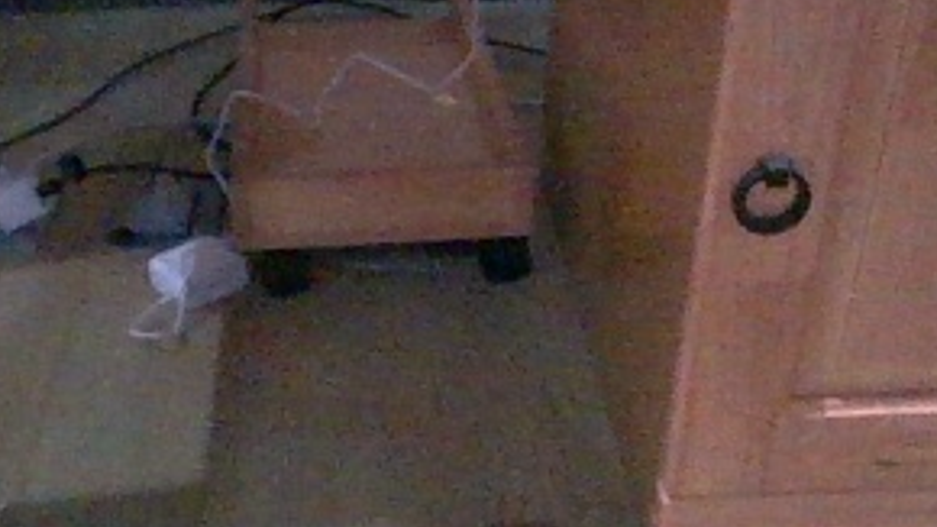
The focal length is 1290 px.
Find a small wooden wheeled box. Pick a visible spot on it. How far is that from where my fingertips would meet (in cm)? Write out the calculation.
Where the fingertips would meet: at (502, 524), depth: about 10.0 cm
Small wooden wheeled box: at (353, 156), depth: about 118.0 cm
Ahead = object depth - fingertip depth = 118.0 - 10.0 = 108.0 cm
Right of the fingertips: about -5.2 cm
Down from the fingertips: about -9.5 cm
Straight-line distance = sqrt(ahead^2 + right^2 + down^2) = sqrt(108.0^2 + (-5.2)^2 + (-9.5)^2) = 108.5 cm
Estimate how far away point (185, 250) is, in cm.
114.1
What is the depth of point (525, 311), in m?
1.087
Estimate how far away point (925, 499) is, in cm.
80.2
